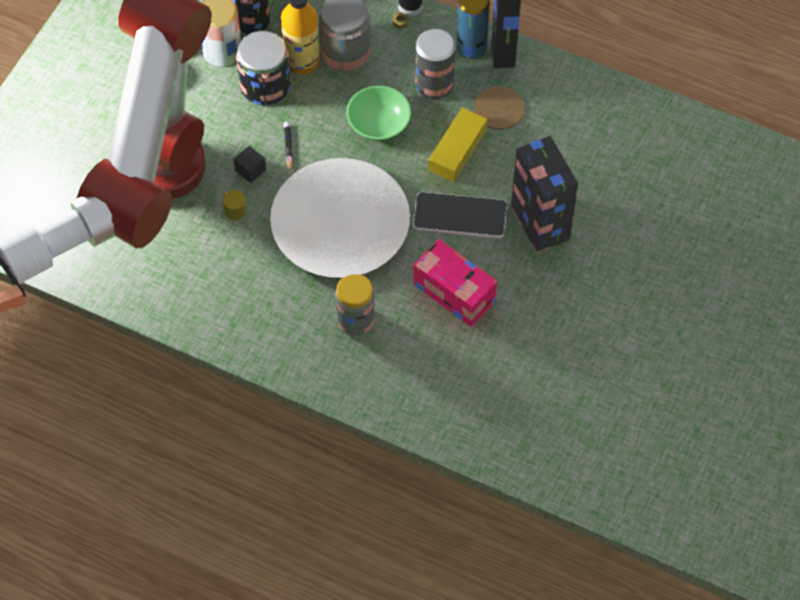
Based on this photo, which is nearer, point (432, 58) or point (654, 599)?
point (432, 58)

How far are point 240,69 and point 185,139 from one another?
0.652ft

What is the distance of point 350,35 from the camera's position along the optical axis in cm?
338.0

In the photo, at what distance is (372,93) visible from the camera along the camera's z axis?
341.6 centimetres

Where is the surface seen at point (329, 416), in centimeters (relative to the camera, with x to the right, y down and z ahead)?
(-11.1, 18.4, 314.2)

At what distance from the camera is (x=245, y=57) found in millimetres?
3349

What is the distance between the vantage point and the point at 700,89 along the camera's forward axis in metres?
4.180

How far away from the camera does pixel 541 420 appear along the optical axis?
3139 mm

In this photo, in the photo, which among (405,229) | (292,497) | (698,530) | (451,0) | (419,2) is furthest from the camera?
(451,0)

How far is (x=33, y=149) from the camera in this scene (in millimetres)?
3385

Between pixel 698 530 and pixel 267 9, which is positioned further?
pixel 267 9

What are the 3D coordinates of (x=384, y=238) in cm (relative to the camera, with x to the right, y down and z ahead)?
(-2.6, -10.1, 329.0)

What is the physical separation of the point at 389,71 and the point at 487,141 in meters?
0.222

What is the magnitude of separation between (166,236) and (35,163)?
271 millimetres

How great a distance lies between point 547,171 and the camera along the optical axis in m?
3.156

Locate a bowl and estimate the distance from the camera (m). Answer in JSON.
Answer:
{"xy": [378, 112], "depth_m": 3.418}

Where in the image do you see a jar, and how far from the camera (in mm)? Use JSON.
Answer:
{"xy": [263, 68], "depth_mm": 3339}

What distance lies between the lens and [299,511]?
12.185ft

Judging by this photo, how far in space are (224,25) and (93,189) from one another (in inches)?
21.07
